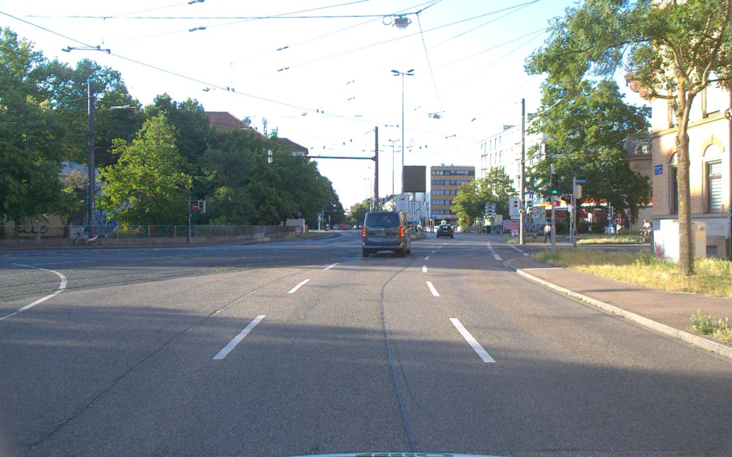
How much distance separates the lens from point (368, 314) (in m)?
9.90

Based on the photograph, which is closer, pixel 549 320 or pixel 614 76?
pixel 549 320

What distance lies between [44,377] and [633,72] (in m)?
16.4

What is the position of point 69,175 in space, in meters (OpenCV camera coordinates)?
(-22.97, -3.57, 46.73)

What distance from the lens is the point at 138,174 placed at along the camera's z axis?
4376cm

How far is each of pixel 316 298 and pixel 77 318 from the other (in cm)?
417

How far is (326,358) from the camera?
6.75 meters

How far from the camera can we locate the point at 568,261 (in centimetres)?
2021

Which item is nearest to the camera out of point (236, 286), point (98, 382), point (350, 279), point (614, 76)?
point (98, 382)

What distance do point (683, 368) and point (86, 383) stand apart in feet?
19.7

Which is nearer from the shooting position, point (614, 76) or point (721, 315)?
point (721, 315)

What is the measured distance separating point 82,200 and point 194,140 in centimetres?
3282

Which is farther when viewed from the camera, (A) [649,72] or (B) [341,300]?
(A) [649,72]

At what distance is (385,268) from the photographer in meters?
19.0

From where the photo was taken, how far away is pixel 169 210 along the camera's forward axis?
4581 centimetres

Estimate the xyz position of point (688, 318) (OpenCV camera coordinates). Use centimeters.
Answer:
(462, 130, 900)

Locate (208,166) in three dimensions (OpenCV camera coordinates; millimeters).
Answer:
(-16106, -5424, 60696)

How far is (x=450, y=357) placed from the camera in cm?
683

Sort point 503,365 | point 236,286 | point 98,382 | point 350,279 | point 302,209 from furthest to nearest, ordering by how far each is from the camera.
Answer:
point 302,209, point 350,279, point 236,286, point 503,365, point 98,382

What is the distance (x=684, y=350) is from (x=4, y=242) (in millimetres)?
40976

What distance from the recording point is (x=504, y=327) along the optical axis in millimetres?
8844

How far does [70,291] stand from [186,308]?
3.61m

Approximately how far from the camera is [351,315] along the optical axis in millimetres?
9680
